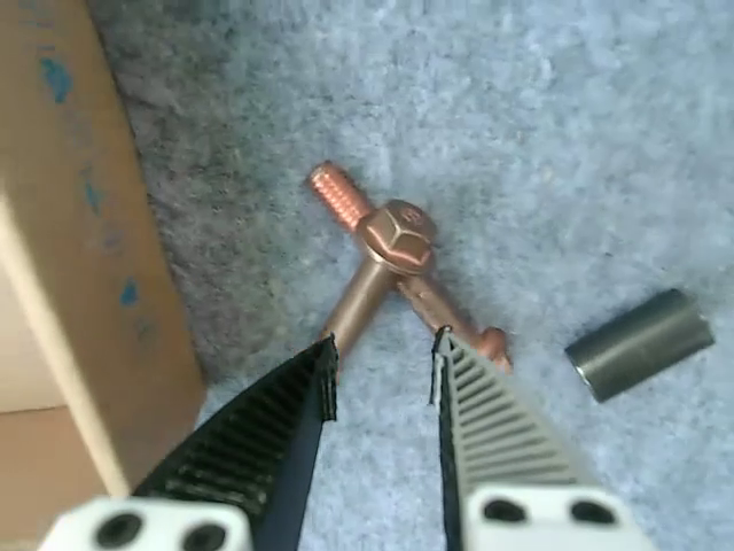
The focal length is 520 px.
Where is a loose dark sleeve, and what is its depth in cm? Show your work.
Position in the image: (639, 343)
Edges: (624, 314), (656, 373)
Apparent span = sqrt((656 - 624)**2 + (373 - 314)**2) = 67 px
True span ~ 1.8 cm
Depth = focal length * true span / apparent span = 520 * 1.8 / 67 = 14.0 cm
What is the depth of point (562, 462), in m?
0.09
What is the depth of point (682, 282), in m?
0.15
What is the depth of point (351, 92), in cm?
12.6
